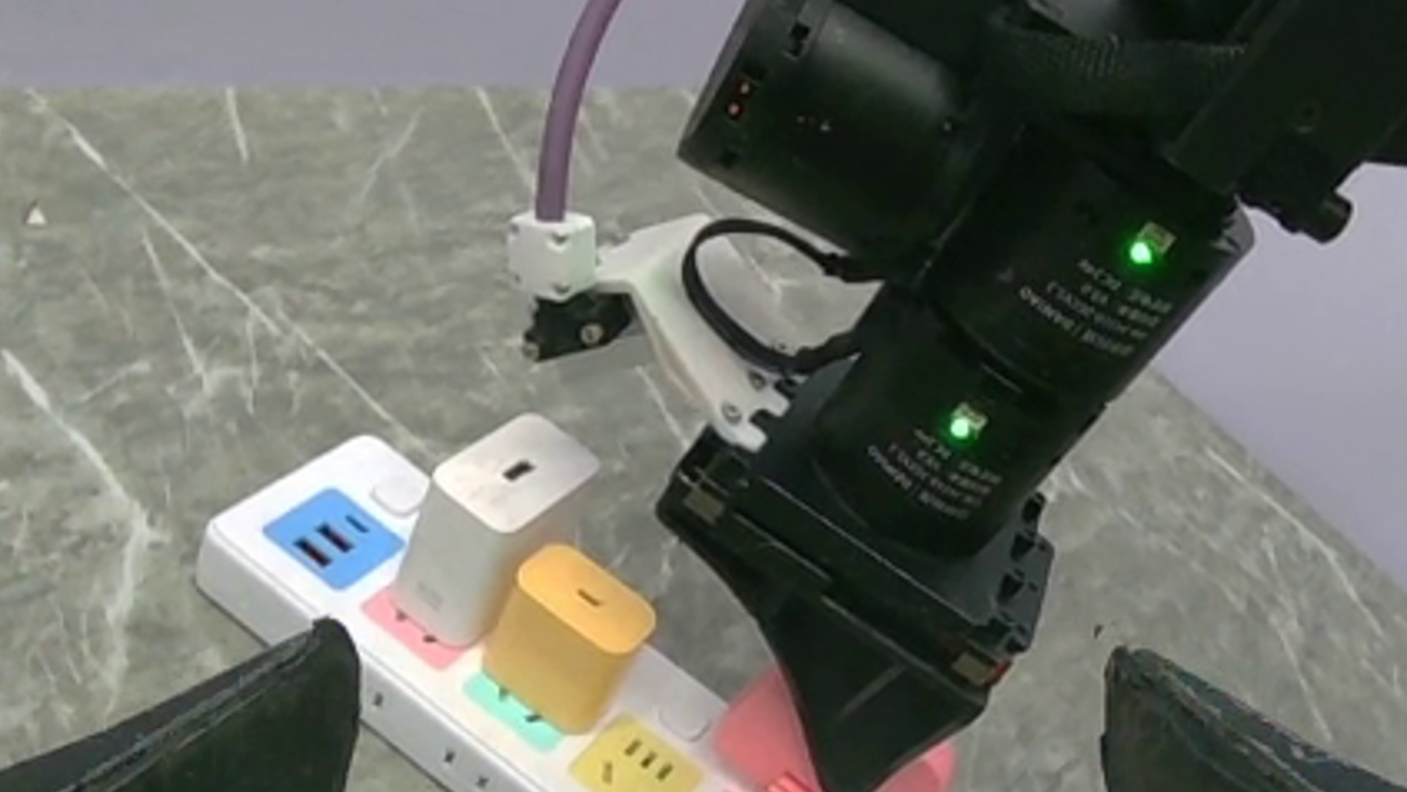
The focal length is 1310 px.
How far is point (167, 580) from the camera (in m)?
0.424
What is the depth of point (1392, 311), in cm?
78.0
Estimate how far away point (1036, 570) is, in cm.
35.7
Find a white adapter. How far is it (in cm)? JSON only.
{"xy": [503, 497], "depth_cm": 39.2}
